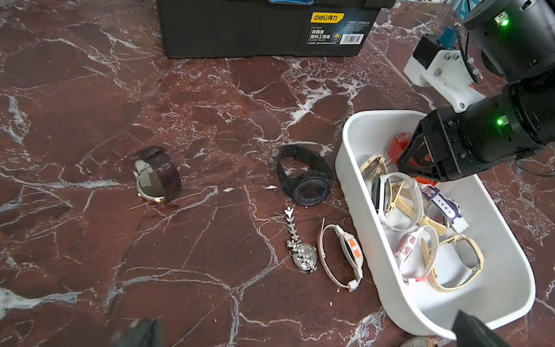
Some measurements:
[request] If I drew a straight line from the surface at <17, 68> to the surface at <90, 66>, how long would it be, in inches?
[reply] 2.8
[request] What distance is the surface at <260, 264> from the camera at, in inches?
[reply] 12.6
[request] How far does the surface at <203, 157> lie from the point of view of this shot, in inches?
[reply] 14.7
[request] depth from camera for the surface at <90, 66>
(in inches)
[reply] 16.1
[request] Does the surface at <154, 83> sit beyond the 7 inches mark from the camera?
[reply] Yes
[request] Looking at this photo, is the surface at <319, 92> farther from the camera than the surface at <375, 173>?
[reply] Yes
[request] The surface at <203, 157> is how far from the surface at <319, 92>, in inches?
[reply] 8.3
